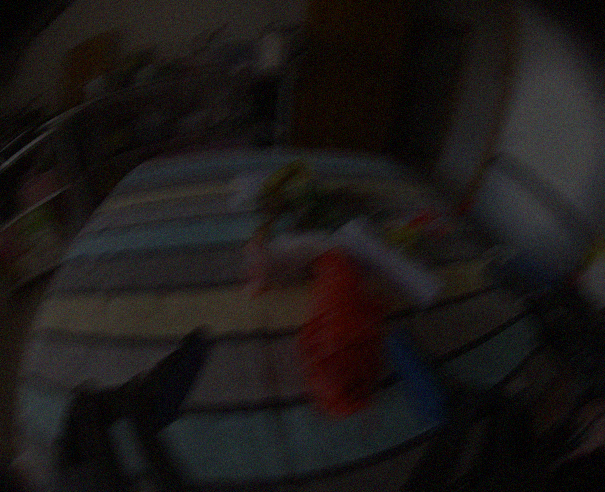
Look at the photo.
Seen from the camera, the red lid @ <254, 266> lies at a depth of 17 cm.
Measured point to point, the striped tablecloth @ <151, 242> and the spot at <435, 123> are 404 cm apart.
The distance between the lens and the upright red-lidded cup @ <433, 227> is 22 cm.
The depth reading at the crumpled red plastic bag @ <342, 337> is 11 cm.
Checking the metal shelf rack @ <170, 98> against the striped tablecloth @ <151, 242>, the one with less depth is the striped tablecloth.
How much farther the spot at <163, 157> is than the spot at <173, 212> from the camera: 65 cm.
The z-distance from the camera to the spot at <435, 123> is 270 cm.
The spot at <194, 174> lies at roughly 35 cm from the camera.
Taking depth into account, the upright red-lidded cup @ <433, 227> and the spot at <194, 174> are 37 cm apart.
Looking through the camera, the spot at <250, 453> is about 10 cm away.
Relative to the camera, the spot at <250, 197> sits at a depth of 27 cm.
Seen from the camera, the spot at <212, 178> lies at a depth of 34 cm.
